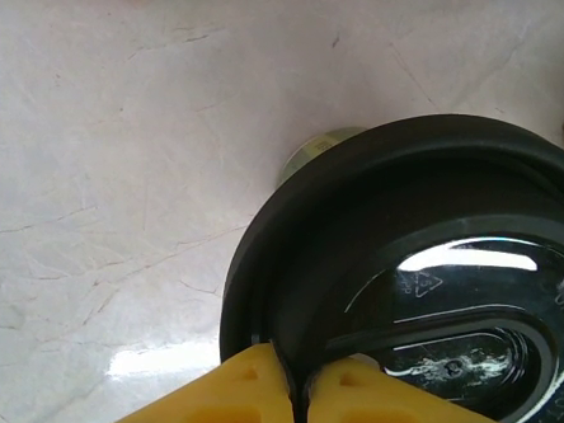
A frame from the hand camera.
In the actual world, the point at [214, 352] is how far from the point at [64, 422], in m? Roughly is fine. 0.07
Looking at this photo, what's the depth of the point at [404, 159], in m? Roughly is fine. 0.08
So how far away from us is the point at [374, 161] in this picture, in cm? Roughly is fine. 8
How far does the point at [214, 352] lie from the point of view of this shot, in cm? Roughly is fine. 23
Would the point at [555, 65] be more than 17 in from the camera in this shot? Nope
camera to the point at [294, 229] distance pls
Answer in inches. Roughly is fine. 3
